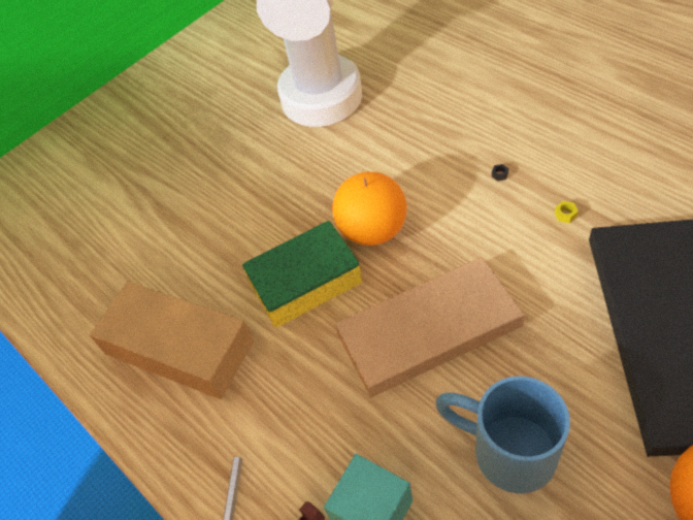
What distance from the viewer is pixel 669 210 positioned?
2.320 ft

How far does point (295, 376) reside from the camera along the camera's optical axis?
0.653 metres

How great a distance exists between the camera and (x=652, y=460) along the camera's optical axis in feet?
1.870

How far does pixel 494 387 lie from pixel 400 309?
0.458ft

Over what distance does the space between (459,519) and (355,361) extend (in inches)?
6.17

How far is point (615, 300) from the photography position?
0.633 meters

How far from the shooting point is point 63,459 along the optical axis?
1541 millimetres

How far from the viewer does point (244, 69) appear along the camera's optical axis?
920mm

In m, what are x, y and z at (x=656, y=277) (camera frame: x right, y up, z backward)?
(0.279, -0.015, -0.642)

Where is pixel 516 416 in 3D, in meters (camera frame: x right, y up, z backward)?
(0.143, -0.132, -0.599)

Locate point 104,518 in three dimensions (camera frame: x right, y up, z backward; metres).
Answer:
(-0.503, -0.537, -1.454)

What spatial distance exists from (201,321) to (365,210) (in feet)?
0.612

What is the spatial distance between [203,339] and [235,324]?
3.2cm

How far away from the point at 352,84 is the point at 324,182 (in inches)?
5.03

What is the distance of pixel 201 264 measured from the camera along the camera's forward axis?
74.2 centimetres

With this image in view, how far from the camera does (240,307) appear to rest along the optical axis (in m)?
0.704

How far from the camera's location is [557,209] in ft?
2.337

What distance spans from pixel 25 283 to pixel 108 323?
159mm
